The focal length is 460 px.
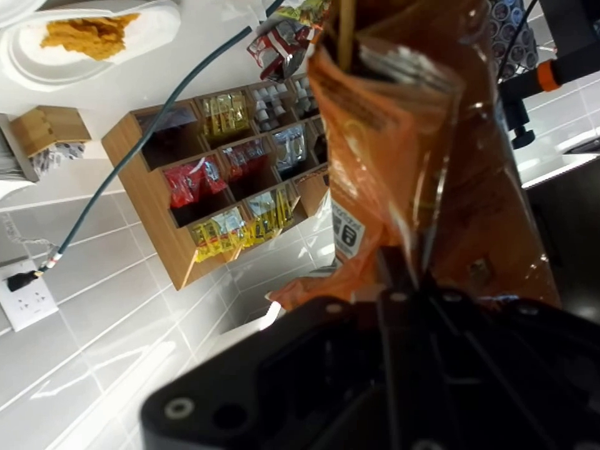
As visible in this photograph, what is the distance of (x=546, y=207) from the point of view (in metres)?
1.565

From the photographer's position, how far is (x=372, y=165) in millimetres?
138

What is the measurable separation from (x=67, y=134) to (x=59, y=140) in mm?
23

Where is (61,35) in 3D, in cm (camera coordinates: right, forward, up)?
(-28.2, 55.2, 22.4)

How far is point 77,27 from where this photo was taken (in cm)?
54.7

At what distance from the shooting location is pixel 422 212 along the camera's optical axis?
13.2 cm

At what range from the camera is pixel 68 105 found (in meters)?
0.826

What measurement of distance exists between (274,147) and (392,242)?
1.122 metres

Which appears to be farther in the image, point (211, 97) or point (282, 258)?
point (282, 258)

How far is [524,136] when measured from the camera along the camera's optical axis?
515 mm

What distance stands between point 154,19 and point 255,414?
631 millimetres

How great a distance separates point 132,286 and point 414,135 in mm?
1183

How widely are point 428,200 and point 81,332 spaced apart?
40.39 inches

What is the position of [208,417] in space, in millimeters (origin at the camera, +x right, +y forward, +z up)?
(-17, 84, -35)

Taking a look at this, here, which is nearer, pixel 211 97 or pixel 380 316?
pixel 380 316

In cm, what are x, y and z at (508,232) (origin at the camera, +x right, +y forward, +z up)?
(6.9, 15.0, -0.3)

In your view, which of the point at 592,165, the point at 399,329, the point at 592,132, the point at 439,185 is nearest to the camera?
the point at 399,329

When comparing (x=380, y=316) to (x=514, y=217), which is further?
(x=514, y=217)

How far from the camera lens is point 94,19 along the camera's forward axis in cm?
54.9

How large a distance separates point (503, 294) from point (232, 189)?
1033 millimetres

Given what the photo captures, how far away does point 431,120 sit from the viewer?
0.124m

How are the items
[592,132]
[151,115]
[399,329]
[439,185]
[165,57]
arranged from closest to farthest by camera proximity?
[399,329] < [439,185] < [165,57] < [151,115] < [592,132]

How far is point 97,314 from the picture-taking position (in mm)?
1052
